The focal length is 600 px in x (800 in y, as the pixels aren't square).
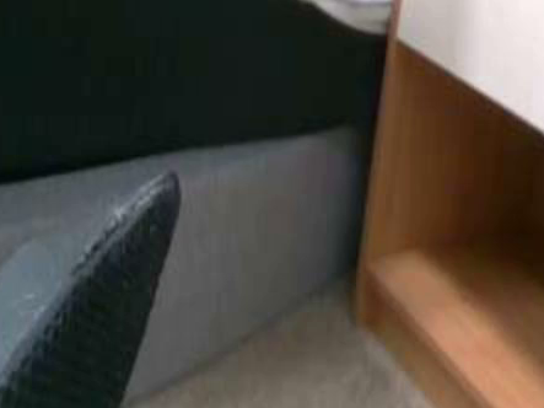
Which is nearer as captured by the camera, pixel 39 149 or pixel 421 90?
pixel 39 149

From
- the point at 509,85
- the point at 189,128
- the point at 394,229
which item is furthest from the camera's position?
the point at 394,229

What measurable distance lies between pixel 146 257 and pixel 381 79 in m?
0.575

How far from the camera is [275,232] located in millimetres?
646

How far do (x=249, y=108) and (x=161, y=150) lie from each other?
8.7cm

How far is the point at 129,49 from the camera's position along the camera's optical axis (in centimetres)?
50.7

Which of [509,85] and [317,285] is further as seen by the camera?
[317,285]

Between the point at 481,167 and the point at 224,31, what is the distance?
378 mm

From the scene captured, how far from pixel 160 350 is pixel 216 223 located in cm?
10.6

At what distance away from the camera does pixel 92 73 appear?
19.68 inches

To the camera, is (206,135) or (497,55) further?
(206,135)

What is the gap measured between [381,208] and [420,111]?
96 millimetres

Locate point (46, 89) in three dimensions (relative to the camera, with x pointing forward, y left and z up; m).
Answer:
(0.487, 0.167, 0.066)

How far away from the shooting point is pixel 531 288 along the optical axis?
696 mm

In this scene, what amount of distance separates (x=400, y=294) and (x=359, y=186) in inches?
4.40

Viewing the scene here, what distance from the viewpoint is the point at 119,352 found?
0.340 feet

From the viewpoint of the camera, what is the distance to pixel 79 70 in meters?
0.494

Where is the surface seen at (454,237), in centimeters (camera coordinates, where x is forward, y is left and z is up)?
(75.6, -23.8, -3.4)

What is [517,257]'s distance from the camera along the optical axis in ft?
2.424

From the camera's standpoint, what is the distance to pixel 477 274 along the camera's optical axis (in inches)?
27.71

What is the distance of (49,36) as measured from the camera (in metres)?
0.471

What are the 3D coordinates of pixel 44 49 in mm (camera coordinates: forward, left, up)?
(472, 163, 86)

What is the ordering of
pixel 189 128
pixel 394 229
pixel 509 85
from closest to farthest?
pixel 509 85 < pixel 189 128 < pixel 394 229
